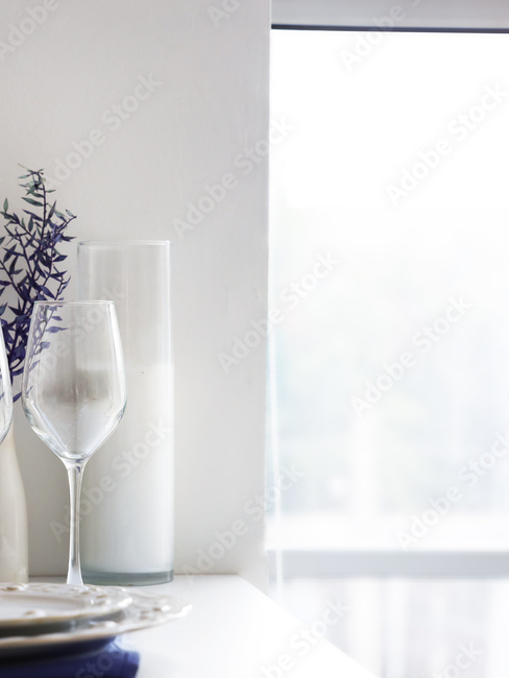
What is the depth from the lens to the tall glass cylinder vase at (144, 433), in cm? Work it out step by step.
Edges: (125, 240), (127, 584)
Real size across the line of sight ≈ 35.4 cm
Size in pixels = √((127 - 125)² + (584 - 240)²) = 344 px
Focal length ≈ 890 px
Distance = focal length · real size / size in pixels = 890 · 35.4 / 344 = 91.6 cm
